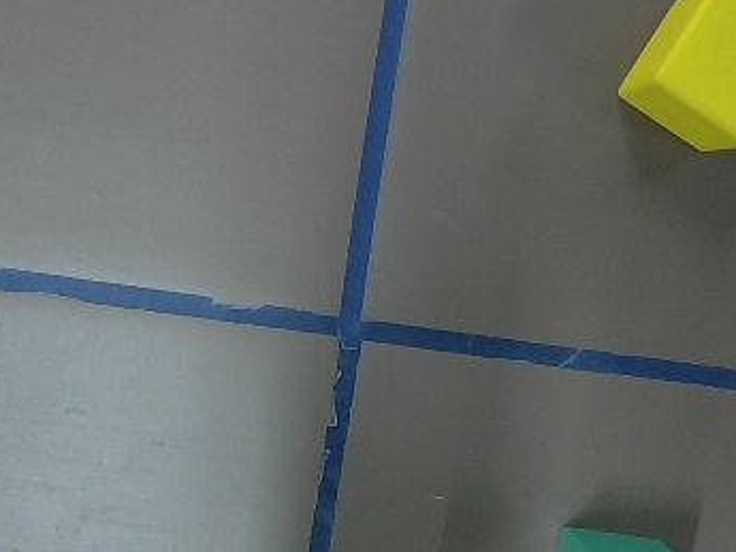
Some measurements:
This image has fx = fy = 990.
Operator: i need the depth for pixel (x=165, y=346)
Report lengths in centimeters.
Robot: Roughly 44.3 centimeters.
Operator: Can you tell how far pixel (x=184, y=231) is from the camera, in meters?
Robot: That's 0.440 meters.
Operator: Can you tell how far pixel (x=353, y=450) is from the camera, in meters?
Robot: 0.453 meters.
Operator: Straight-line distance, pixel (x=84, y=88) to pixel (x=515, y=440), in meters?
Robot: About 0.249 meters.
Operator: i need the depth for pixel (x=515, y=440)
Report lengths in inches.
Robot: It's roughly 18.1 inches from the lens.
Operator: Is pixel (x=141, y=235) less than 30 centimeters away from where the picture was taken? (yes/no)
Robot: no
